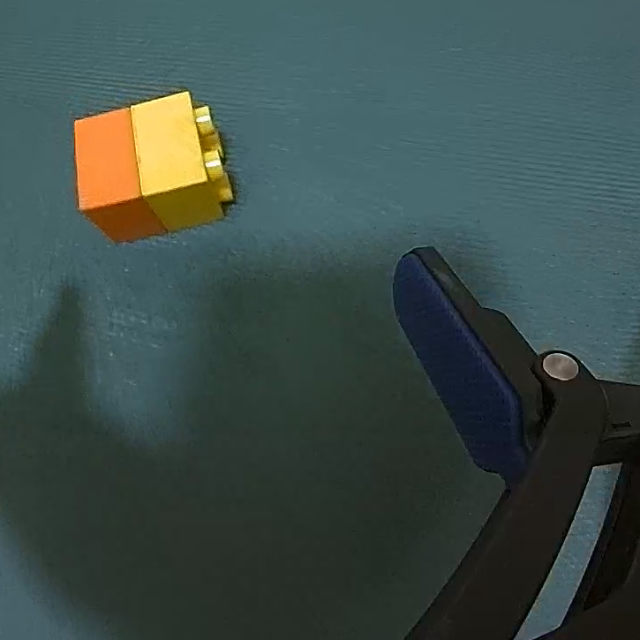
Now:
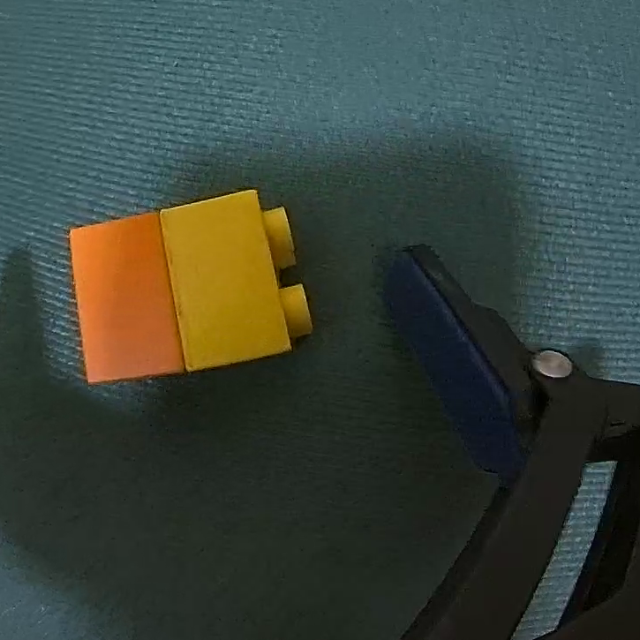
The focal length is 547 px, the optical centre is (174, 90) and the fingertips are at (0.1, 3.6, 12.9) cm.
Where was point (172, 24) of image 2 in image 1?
[166, 48]
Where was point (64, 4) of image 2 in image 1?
[73, 31]
